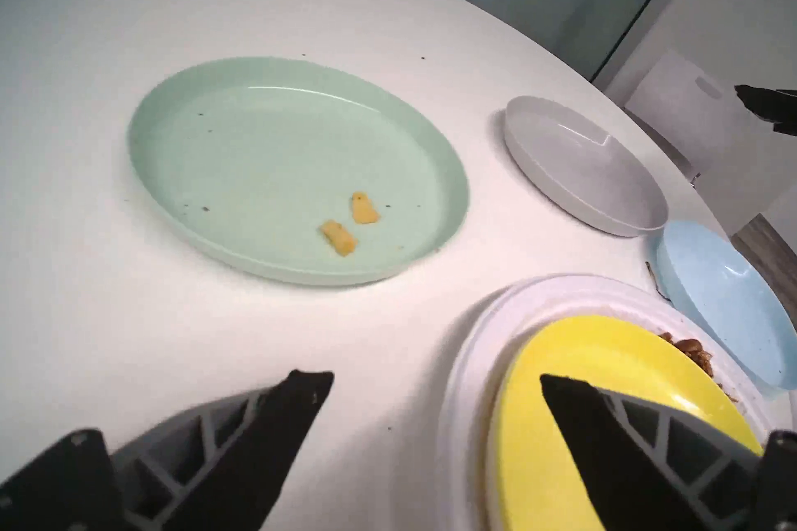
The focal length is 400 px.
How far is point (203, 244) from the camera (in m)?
0.159
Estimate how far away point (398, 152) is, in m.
0.280
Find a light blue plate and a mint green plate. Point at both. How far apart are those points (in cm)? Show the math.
Light blue plate: pixel (709, 282), depth ≈ 36.4 cm
Mint green plate: pixel (252, 151), depth ≈ 22.0 cm
Gap in the image plane ≈ 37.6 cm
Depth gap = 36.4 - 22.0 = 14.4 cm
Total distance = √(gap in the image plane² + depth gap²) = √(37.6² + 14.4²) = 40.3 cm
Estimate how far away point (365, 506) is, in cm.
13.8
